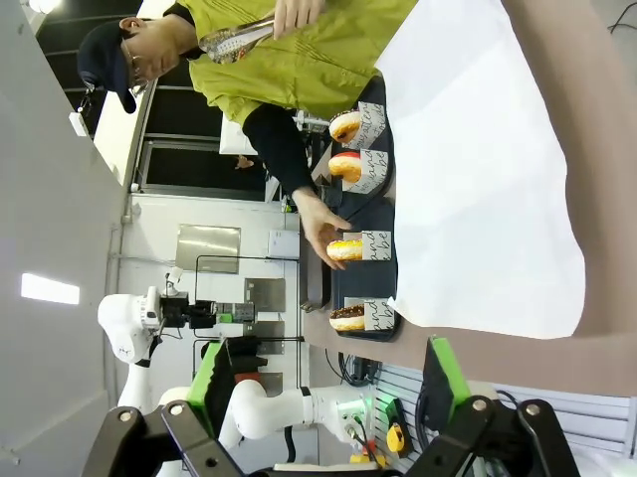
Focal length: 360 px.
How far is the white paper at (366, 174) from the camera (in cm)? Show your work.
Actual size ≈ 9.3 cm
Edge pixels: (356, 192), (381, 151)
Size in the image = √((381 − 356)² + (192 − 151)²) = 48 px
Distance = focal length × actual size ÷ size in the image = 360 × 9.3 ÷ 48 = 69.8 cm
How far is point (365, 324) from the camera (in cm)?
60.4
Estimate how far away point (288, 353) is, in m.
4.193
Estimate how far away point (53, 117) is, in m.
2.086
